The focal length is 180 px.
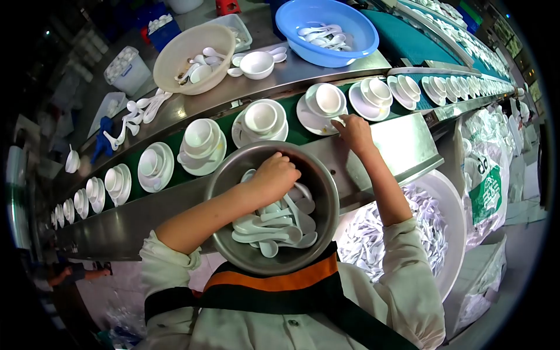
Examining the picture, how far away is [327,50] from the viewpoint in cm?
42.2

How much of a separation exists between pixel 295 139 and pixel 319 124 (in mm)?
78

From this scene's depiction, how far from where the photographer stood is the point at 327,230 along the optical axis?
302 mm

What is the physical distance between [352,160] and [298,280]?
1.007ft

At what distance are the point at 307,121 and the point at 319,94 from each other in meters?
0.083

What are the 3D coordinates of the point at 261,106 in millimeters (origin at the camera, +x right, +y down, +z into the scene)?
(-43, -151, 446)

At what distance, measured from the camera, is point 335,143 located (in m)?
0.479

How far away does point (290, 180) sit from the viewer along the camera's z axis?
11.73 inches

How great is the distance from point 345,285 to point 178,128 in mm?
590

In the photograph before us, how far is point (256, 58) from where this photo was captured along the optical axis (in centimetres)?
47.4

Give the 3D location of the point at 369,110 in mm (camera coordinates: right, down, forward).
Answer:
(282, -170, 484)

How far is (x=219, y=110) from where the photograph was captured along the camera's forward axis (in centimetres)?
51.0

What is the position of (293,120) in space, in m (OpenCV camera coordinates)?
(0.045, -0.131, 0.510)

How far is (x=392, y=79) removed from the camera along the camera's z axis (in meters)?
0.502

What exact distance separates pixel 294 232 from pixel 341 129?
0.257m

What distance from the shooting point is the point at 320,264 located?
253 mm

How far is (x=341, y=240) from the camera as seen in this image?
2.428ft
